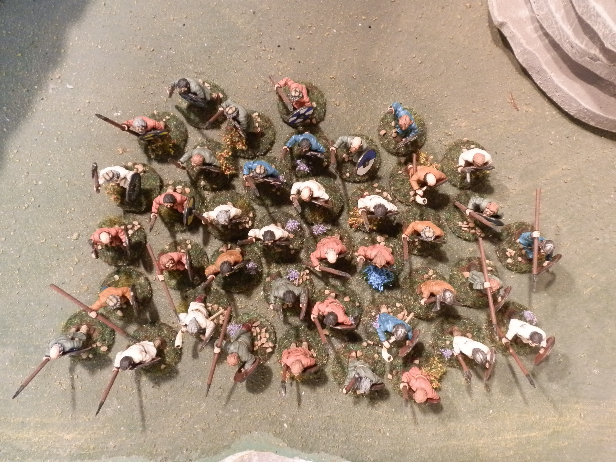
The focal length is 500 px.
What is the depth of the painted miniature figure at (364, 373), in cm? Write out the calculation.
Opposite edges: (356, 351), (356, 394)
Physical size ≈ 2.0 cm
Size in pixels = 394 − 351 = 43 px
Depth = focal length × physical size / size in pixels = 500 × 2.0 / 43 = 23.3 cm
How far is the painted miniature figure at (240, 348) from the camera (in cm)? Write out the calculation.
Opposite edges: (226, 341), (251, 366)
Physical size ≈ 1.7 cm
Size in pixels = √((251 − 226)² + (366 − 341)²) = 35 px
Depth = focal length × physical size / size in pixels = 500 × 1.7 / 35 = 24.3 cm
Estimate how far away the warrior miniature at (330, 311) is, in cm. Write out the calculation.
Opposite edges: (311, 310), (355, 325)
Physical size ≈ 2.1 cm
Size in pixels = √((355 − 311)² + (325 − 310)²) = 46 px
Depth = focal length × physical size / size in pixels = 500 × 2.1 / 46 = 22.8 cm
